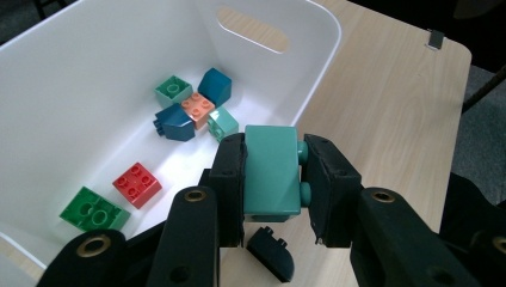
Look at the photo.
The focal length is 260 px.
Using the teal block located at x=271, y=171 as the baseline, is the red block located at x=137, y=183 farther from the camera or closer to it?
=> Farther
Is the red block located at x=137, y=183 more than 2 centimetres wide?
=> Yes
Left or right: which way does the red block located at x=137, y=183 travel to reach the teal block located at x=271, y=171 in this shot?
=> Right
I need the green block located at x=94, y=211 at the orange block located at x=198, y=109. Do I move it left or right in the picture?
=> Right
